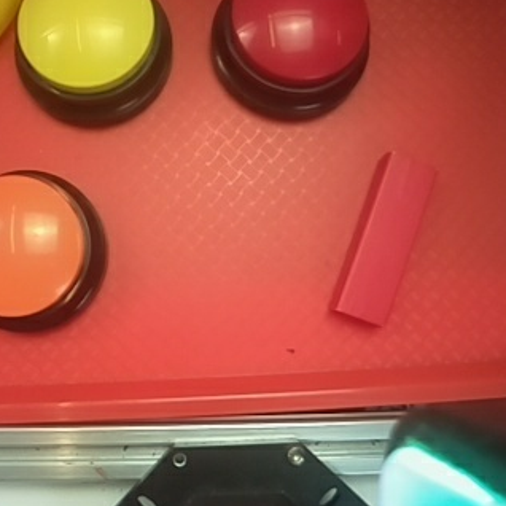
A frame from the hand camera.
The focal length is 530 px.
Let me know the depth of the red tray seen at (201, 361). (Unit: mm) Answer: 296 mm, roughly.
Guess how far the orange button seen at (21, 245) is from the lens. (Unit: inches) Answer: Its depth is about 10.5 in.
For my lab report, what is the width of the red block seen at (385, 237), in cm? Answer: 3.0 cm wide.
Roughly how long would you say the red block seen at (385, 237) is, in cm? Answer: I'd guess 9.2 cm.
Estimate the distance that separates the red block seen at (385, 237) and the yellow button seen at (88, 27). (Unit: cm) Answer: ~19.4 cm
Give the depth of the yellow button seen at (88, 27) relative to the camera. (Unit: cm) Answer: 26.9 cm from the camera.
